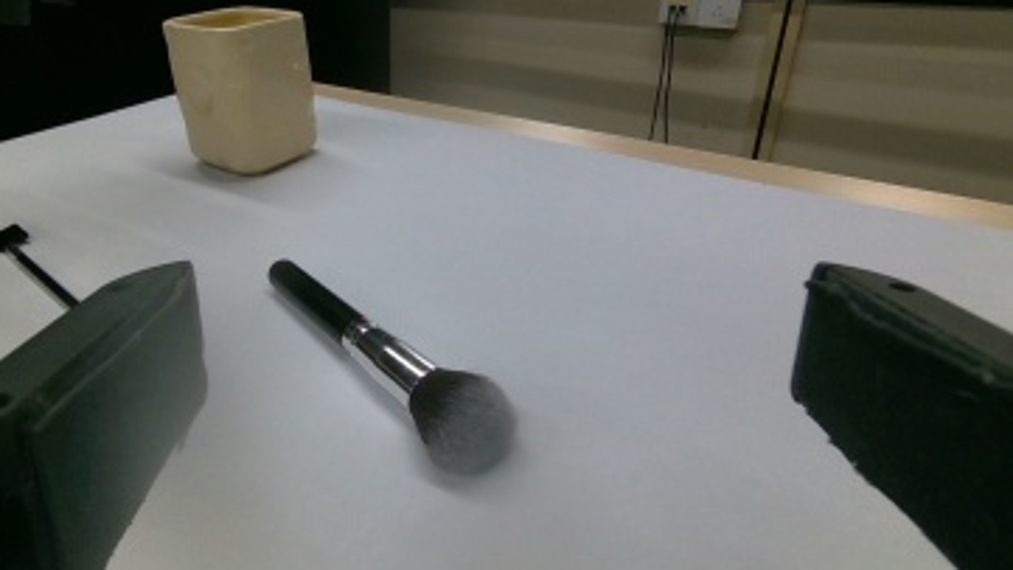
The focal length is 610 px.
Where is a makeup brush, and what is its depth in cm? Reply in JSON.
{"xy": [461, 414], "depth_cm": 20.7}
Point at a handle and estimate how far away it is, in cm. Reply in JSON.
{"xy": [312, 299], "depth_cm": 29.0}
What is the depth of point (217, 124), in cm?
44.2
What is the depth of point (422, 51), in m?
1.765
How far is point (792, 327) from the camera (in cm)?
27.9
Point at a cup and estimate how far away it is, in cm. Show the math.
Location: (234, 46)
Opposite edges: (179, 102), (309, 78)
Span in the image = √((309 − 179)² + (102 − 78)²) = 132 px
True span ≈ 9.7 cm
Distance = focal length × true span / span in the image = 610 × 9.7 / 132 = 44.8 cm
